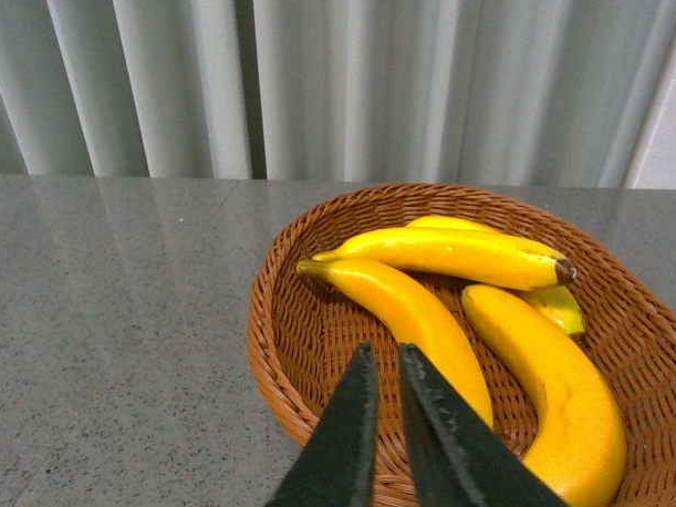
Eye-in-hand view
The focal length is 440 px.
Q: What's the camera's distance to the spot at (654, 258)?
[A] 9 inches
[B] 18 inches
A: [B] 18 inches
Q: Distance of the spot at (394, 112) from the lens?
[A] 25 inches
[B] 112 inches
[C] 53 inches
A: [A] 25 inches
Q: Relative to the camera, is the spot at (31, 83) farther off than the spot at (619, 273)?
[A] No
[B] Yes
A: [B] Yes
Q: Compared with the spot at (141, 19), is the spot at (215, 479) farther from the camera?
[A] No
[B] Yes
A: [A] No
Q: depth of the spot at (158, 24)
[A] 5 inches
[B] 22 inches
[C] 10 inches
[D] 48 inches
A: [B] 22 inches
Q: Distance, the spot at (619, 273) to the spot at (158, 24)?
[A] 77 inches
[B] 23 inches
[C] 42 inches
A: [B] 23 inches
